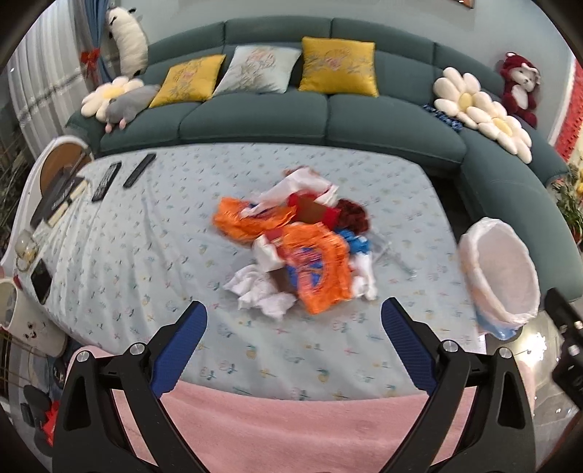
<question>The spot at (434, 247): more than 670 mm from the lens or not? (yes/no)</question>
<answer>no</answer>
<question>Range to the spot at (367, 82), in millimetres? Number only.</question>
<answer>983</answer>
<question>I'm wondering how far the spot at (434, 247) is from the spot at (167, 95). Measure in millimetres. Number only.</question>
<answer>1516</answer>
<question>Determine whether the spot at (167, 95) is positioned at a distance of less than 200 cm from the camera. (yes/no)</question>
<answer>yes</answer>
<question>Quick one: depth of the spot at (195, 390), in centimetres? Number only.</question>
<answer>21.9</answer>
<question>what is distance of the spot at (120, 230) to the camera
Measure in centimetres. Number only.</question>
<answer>40.4</answer>
